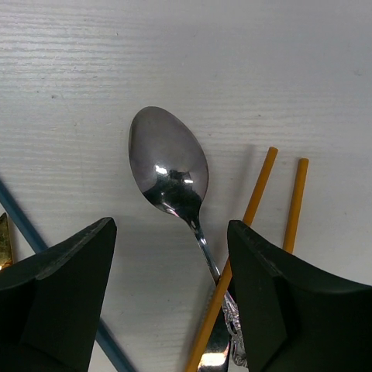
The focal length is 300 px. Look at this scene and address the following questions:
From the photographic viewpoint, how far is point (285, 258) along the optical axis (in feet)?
0.306

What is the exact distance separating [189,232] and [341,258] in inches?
3.64

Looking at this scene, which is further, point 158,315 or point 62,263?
point 158,315

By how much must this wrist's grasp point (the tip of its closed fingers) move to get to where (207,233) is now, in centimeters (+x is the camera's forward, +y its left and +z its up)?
(1.3, -1.9, -0.6)

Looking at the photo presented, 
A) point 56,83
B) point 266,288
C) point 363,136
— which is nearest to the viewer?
point 266,288

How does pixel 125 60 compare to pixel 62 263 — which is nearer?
pixel 62 263

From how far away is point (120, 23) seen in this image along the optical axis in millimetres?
137

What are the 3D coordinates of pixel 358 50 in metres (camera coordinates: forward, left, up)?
(0.154, -0.087, 0.069)

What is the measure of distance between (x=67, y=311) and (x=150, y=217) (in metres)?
0.072

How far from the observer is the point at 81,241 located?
0.109 meters

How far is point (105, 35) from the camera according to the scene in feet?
0.449

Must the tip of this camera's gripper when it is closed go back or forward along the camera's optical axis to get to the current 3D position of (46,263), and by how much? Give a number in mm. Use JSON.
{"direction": "back", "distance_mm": 61}

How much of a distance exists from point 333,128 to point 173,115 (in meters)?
0.085

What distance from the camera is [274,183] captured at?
0.162m

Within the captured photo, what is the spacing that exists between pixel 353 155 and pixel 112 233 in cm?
13.4

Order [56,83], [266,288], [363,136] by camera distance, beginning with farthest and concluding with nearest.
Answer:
[363,136], [56,83], [266,288]

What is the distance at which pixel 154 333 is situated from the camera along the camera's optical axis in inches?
6.69

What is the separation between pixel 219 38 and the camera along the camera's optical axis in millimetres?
144

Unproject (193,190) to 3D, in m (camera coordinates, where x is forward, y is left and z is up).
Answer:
(0.143, -0.003, -0.002)

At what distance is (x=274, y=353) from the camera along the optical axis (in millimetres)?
75

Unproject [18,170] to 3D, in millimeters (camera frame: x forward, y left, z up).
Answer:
(143, 80, 7)

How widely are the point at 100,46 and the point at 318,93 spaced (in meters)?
0.109

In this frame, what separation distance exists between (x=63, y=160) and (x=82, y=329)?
0.078m

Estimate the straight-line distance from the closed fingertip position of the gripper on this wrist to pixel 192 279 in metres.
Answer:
0.038

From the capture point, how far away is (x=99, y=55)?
0.138 meters

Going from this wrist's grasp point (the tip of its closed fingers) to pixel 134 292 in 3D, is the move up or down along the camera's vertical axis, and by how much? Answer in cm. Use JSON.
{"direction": "down", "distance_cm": 3.9}

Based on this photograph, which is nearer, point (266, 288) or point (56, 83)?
point (266, 288)
